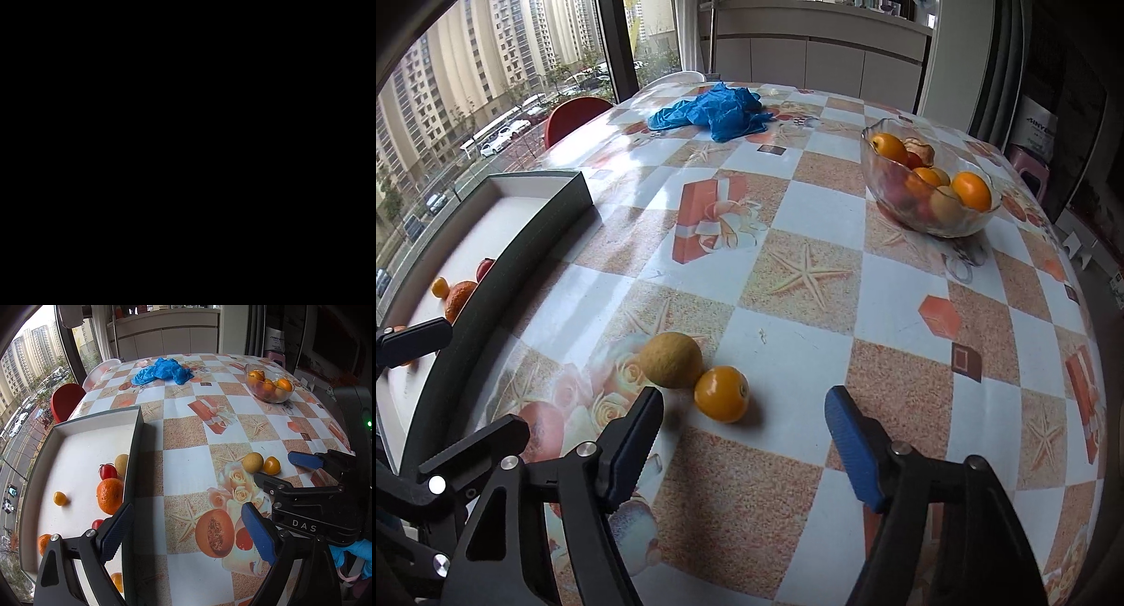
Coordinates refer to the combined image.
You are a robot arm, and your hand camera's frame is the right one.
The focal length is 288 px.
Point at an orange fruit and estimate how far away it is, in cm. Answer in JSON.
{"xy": [721, 395], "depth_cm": 10.7}
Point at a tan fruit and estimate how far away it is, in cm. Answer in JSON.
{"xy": [672, 359], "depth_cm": 11.3}
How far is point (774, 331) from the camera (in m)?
0.142
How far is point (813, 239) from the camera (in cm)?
17.6
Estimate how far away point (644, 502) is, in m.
0.100
